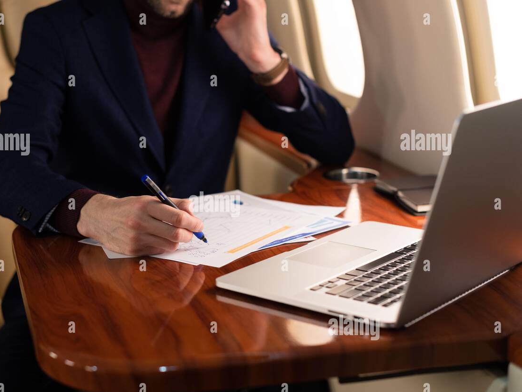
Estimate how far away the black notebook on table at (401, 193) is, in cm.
107.1
